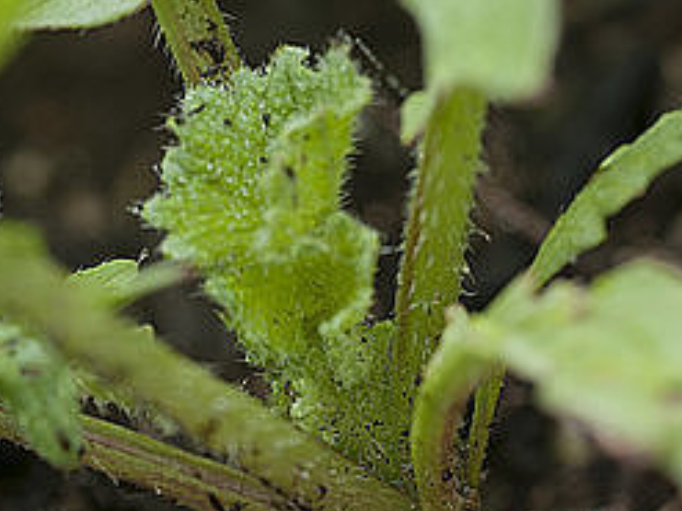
Compute the depth of the green leaf at pixel x=283, y=230 in camera coordinates. [cm]
15 centimeters
